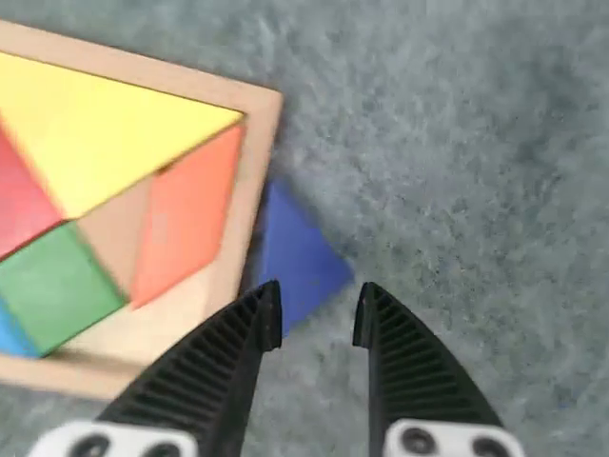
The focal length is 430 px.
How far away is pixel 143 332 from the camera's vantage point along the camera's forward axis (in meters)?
0.163

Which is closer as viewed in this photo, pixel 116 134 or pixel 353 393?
pixel 116 134

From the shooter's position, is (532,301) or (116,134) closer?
(116,134)

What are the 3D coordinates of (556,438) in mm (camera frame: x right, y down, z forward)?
(112, 94, 188)

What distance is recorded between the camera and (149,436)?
0.243ft

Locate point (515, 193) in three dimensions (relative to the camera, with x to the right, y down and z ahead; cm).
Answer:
(8.5, -1.2, 17.2)

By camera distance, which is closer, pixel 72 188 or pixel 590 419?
pixel 72 188

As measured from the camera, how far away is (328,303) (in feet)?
0.565

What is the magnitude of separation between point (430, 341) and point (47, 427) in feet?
0.517

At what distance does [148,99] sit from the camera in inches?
5.86

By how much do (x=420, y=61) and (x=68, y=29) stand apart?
0.128 metres

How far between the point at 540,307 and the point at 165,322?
0.151 meters

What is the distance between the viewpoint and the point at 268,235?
158 millimetres

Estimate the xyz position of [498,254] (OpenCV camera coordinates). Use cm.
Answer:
(8.0, 1.3, 17.5)

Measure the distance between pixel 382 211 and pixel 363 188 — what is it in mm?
12

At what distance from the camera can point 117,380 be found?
16.3 cm

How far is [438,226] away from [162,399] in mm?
124

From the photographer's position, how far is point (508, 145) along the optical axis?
0.169 meters

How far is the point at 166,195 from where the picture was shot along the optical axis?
153 mm

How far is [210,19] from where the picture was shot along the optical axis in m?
0.156

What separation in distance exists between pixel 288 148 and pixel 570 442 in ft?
0.582
